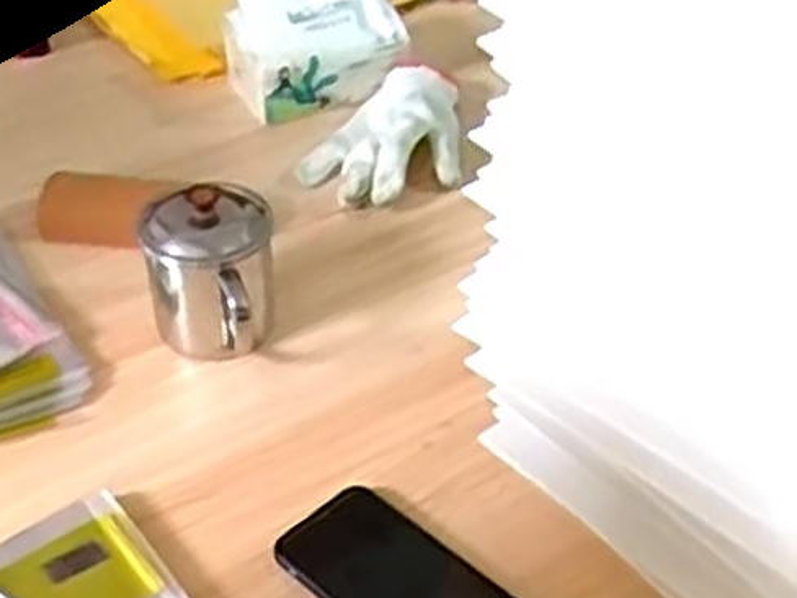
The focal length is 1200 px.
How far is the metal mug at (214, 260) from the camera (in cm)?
80.5
